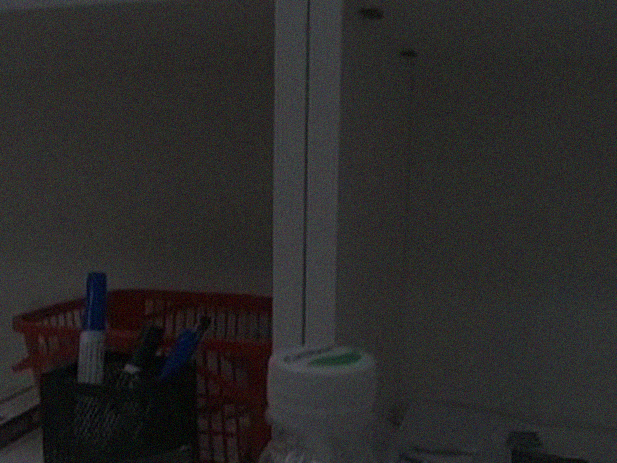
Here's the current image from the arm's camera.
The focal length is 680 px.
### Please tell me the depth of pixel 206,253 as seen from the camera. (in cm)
~66.7 cm

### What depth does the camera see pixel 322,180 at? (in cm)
~38.1 cm

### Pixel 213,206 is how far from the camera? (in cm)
~66.1 cm

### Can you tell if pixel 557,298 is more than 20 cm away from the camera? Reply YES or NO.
YES

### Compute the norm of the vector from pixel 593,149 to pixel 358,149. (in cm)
~24.8 cm

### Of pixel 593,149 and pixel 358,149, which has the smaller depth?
Pixel 358,149

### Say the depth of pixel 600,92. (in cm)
~55.5 cm

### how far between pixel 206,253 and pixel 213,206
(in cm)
~4.6 cm

